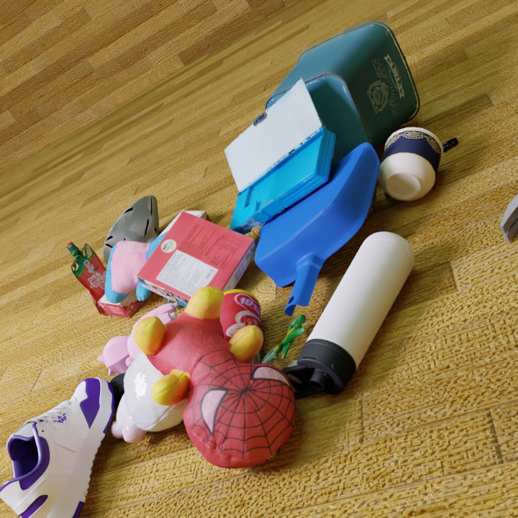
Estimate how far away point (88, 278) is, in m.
1.234
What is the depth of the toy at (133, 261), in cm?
118.5
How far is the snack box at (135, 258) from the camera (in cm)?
128.1
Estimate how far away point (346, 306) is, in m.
0.767
